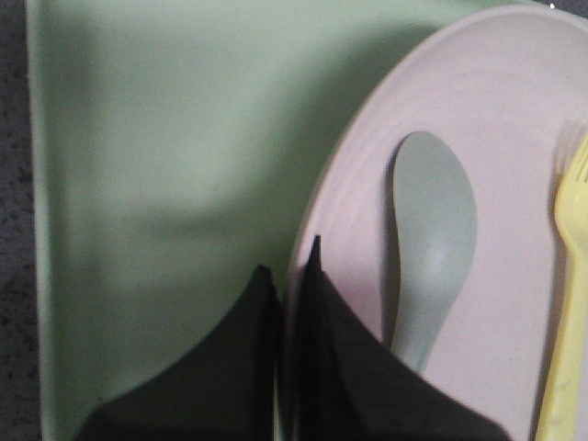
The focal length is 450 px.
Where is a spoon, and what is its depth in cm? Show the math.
Location: (432, 188)
Edges: (433, 345), (434, 135)
Span in the image = sqrt((434 - 433)^2 + (345 - 135)^2) = 210 px
Physical span: about 8.2 cm
Distance from the camera = focal length * physical span / span in the image = 450 * 8.2 / 210 = 17.6 cm
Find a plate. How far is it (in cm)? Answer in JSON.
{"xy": [494, 84], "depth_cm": 18.5}
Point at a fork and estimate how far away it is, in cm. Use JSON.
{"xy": [556, 424], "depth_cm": 20.7}
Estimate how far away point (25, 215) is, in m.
0.123
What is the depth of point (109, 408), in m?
0.058
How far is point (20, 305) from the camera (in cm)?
12.0
